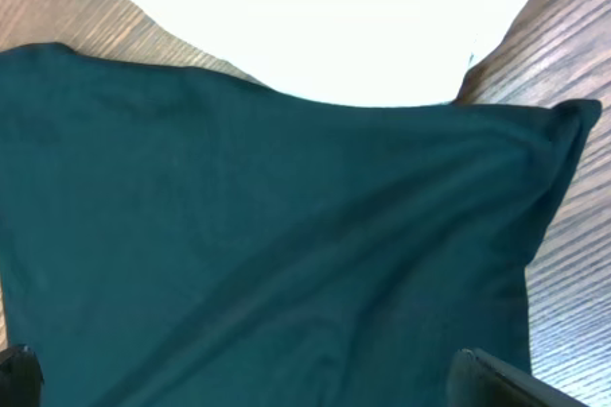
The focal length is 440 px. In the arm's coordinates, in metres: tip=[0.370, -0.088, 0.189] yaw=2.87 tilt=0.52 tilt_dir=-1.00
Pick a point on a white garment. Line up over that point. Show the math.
White garment: pixel (350, 37)
Going straight down, the gripper lands at: (367, 240)
Error right in the picture ≈ -0.003 m
Error up in the picture ≈ 0.108 m
Picture right, in the arm's axes = (cos(yaw), sin(yaw)) = (cos(2.87), sin(2.87)) = (-0.963, 0.268)
Picture up, in the arm's axes = (-sin(yaw), cos(yaw)) = (-0.268, -0.963)
Move = error right × picture right + error up × picture up = -0.003 × (-0.963, 0.268) + 0.108 × (-0.268, -0.963) = (-0.026, -0.105) m
New position = tip + move = (0.370, -0.088) + (-0.026, -0.105) = (0.344, -0.193) m
Length of the move = √((-0.026)² + (-0.105)²) = 0.108 m
Lined up already (within 0.02 m)? 0.108 ≥ 0.02, so no
